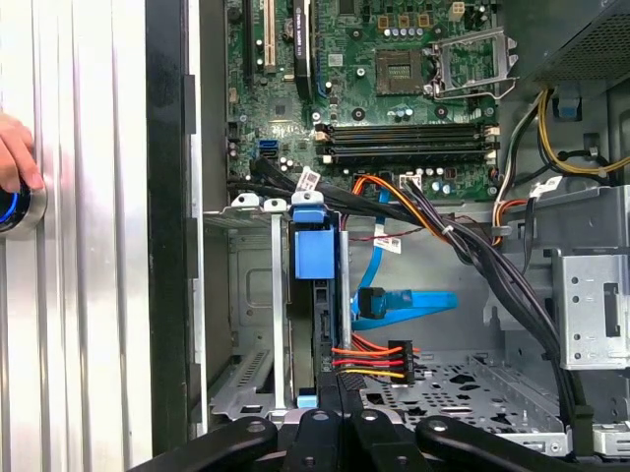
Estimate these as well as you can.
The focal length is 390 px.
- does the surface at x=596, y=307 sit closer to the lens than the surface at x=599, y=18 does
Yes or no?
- yes
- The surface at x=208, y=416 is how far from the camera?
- Estimated at 20.9 centimetres.
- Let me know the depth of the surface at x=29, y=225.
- I'd estimate 38.0 centimetres.
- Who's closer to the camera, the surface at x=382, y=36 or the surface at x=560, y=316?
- The surface at x=560, y=316 sits closer.
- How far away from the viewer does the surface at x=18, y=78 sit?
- 38.8 centimetres from the camera.
